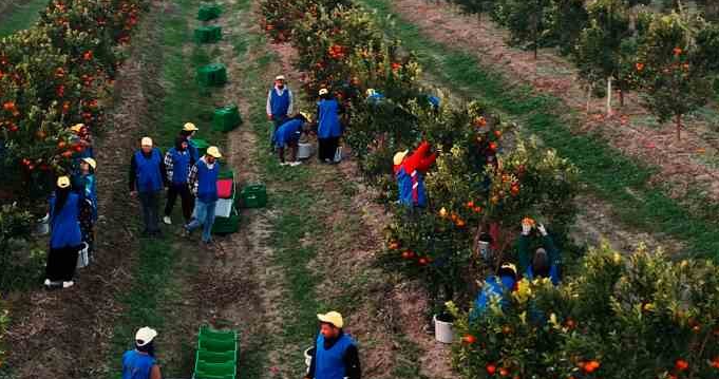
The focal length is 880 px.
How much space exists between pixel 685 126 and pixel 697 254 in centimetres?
891

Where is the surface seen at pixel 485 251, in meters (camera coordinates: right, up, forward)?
(2.06, -1.04, 15.57)

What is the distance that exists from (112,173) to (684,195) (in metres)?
14.3

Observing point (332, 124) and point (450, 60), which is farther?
point (450, 60)

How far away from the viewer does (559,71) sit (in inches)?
1379

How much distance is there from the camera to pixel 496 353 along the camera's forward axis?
10.5m

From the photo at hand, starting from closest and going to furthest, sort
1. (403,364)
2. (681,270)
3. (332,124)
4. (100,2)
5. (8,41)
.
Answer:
(681,270) → (403,364) → (8,41) → (332,124) → (100,2)

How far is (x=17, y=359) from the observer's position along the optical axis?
13.6 m

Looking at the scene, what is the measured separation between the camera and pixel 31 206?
16274 mm

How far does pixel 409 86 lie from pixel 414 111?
287 centimetres

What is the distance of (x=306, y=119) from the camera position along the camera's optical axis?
83.5 feet

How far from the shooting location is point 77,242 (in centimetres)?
1571

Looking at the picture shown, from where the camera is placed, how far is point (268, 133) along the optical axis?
2782cm

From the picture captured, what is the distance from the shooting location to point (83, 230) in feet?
53.7

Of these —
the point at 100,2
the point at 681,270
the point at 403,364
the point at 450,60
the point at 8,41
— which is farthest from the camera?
the point at 450,60

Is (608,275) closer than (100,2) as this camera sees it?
Yes

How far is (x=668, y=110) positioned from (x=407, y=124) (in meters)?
8.17

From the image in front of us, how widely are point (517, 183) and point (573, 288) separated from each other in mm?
4241

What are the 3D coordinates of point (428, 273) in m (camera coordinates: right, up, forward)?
(1.08, -1.39, 15.07)

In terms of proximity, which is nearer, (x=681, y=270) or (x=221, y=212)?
(x=681, y=270)

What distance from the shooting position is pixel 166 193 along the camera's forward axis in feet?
68.1

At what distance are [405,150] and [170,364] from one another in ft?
26.0

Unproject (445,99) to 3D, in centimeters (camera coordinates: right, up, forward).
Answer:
(184, 202, 2024)
